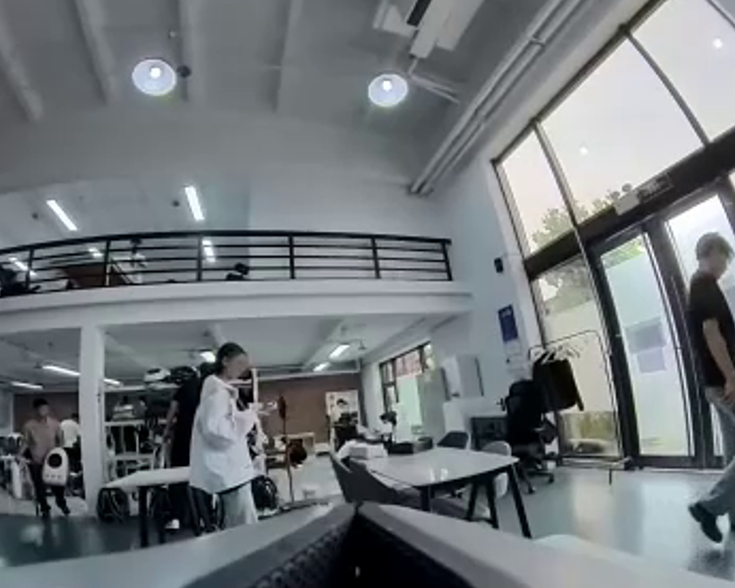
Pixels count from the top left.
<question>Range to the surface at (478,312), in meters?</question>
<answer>Around 4.775 m.</answer>
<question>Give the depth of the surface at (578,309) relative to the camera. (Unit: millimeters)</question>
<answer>Around 3471 mm.</answer>
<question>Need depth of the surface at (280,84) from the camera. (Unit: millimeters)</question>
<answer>Around 4560 mm.</answer>
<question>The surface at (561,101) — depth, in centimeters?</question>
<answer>Around 358.6 cm.</answer>
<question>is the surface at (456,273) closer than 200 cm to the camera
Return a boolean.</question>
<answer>False</answer>
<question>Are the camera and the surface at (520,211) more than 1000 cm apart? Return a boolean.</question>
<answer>False</answer>
